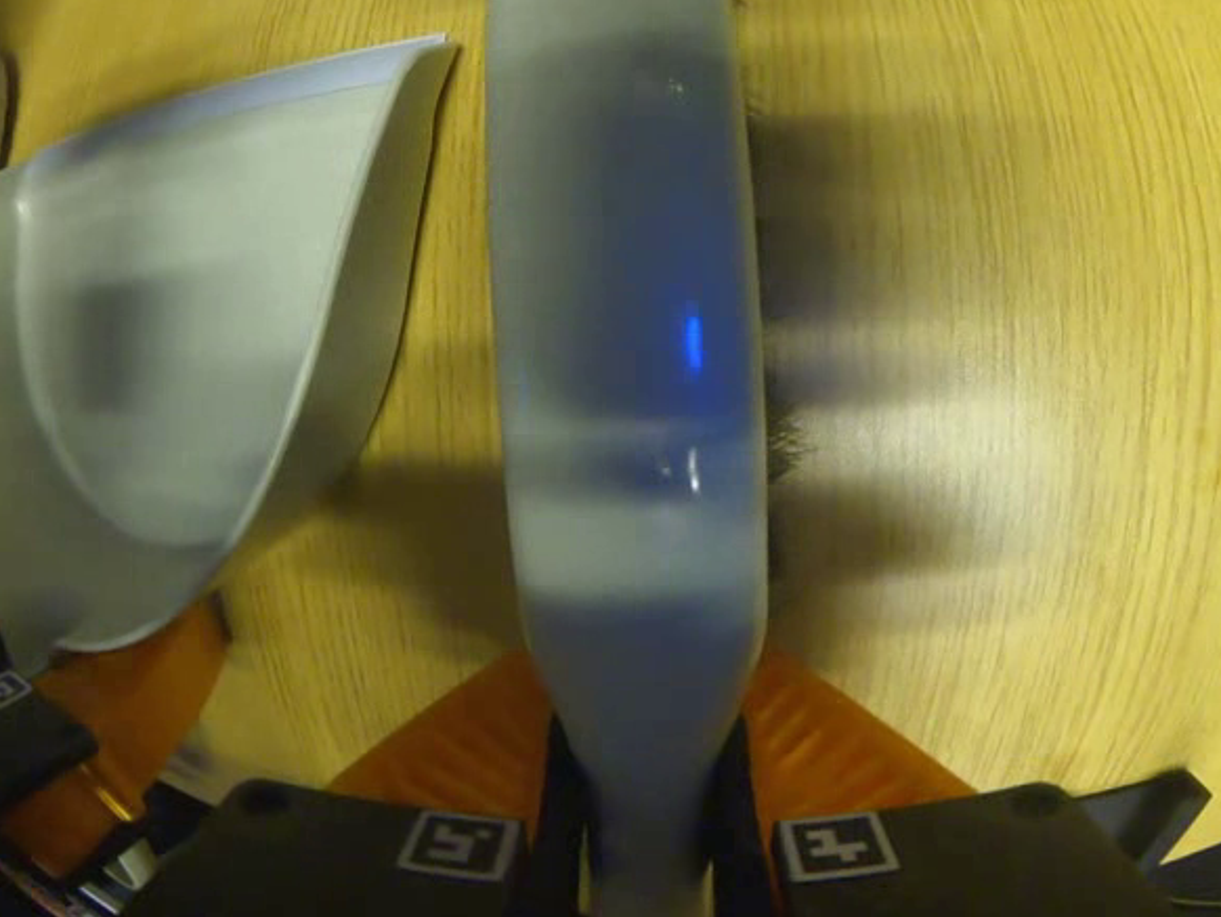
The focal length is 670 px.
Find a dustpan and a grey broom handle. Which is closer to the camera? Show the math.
Dustpan: at (173, 345), depth: about 14.5 cm
Grey broom handle: at (626, 305), depth: about 7.8 cm
Compare the depths: 7.8 < 14.5
Answer: grey broom handle
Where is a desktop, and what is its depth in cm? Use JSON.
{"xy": [1140, 137], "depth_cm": 10.7}
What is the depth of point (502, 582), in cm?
14.3
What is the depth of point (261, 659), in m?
0.158
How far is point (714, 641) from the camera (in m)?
0.084
